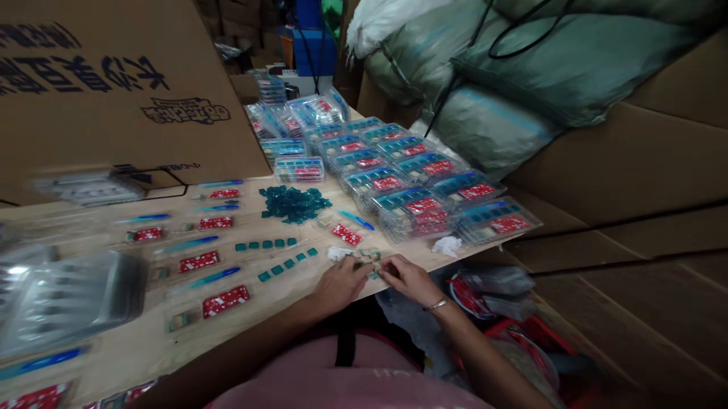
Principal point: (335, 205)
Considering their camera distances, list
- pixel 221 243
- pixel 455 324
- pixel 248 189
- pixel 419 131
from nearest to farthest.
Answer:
pixel 455 324 → pixel 221 243 → pixel 248 189 → pixel 419 131

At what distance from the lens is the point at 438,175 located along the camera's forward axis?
464mm

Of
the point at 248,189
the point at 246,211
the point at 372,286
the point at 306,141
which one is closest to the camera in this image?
the point at 372,286

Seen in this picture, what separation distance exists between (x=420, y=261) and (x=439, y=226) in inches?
4.60

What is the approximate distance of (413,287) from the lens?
313mm

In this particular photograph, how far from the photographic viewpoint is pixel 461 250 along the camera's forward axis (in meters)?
0.434

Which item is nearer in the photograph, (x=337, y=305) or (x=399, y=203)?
(x=337, y=305)

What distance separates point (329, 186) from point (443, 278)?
3.464 ft

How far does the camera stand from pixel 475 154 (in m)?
0.673

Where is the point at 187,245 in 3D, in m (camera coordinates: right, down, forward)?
(-0.340, 0.122, 0.414)

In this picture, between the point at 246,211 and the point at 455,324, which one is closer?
the point at 455,324

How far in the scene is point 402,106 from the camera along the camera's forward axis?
1015mm

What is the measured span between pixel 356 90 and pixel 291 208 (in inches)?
54.71

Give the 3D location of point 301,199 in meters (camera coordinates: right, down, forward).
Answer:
(-0.096, -0.022, 0.498)

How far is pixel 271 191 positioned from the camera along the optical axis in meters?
0.532

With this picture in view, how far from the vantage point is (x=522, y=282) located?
831mm

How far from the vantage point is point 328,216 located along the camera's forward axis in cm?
47.4

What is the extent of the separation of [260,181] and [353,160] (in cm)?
30.3

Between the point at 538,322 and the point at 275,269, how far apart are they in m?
1.381

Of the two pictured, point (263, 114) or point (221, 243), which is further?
point (263, 114)

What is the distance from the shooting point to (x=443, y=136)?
787 millimetres

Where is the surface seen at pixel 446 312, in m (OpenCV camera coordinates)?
(0.177, 0.228, 0.289)

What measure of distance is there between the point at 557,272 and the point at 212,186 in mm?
1361
